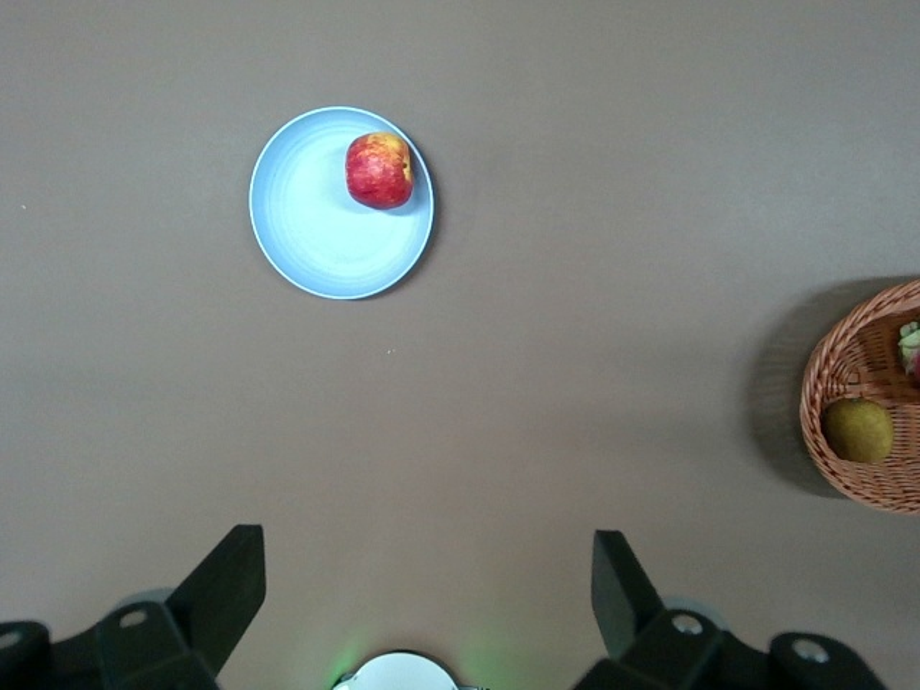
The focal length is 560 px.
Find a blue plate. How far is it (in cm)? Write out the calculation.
Pixel: (337, 247)
Edge pixels: (341, 107), (341, 298)
Apparent size = 298 - 107 = 191 px
Actual size: about 20.0 cm
Distance from the camera = focal length * actual size / apparent size = 560 * 20.0 / 191 = 58.6 cm
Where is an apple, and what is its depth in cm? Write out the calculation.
Pixel: (378, 164)
Edge pixels: (375, 132), (382, 209)
Apparent size = sqrt((382 - 375)^2 + (209 - 132)^2) = 77 px
Actual size: about 7.4 cm
Distance from the camera = focal length * actual size / apparent size = 560 * 7.4 / 77 = 53.8 cm
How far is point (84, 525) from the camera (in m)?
0.705
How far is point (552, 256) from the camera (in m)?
0.610
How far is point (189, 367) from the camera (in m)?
0.659
